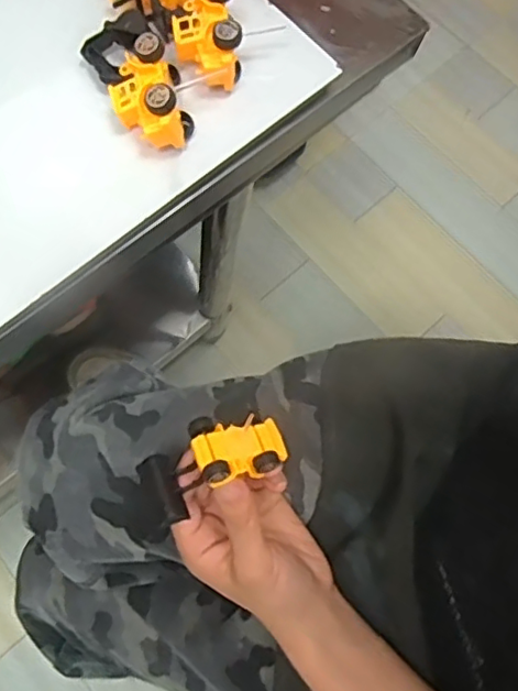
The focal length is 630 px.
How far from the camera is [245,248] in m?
1.10

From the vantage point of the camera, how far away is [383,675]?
427mm

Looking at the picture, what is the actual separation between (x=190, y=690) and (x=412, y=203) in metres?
0.94

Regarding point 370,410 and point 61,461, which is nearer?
point 61,461

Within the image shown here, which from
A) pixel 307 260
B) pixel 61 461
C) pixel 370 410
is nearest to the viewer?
pixel 61 461

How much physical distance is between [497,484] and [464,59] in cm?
107.6

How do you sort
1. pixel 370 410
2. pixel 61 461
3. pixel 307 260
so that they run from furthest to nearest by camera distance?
1. pixel 307 260
2. pixel 370 410
3. pixel 61 461

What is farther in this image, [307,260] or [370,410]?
[307,260]

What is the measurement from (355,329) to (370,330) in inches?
0.94

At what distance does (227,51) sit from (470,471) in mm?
319

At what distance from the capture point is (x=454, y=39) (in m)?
1.25

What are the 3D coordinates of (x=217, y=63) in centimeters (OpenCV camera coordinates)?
(-2.2, -14.7, 30.9)

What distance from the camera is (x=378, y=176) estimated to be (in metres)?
1.22

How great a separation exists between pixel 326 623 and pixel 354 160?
96.8cm

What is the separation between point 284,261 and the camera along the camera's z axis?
112.4 centimetres

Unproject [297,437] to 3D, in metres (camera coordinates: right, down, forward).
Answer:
(0.025, 0.061, 0.461)

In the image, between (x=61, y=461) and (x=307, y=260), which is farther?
(x=307, y=260)

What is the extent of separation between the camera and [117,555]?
1.441ft

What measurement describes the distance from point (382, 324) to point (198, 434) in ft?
2.59

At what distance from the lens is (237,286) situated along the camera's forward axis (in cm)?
110.5

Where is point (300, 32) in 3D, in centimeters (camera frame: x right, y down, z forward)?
(2.4, -18.3, 34.8)

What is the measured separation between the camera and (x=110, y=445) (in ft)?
1.42

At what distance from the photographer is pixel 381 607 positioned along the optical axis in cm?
46.3
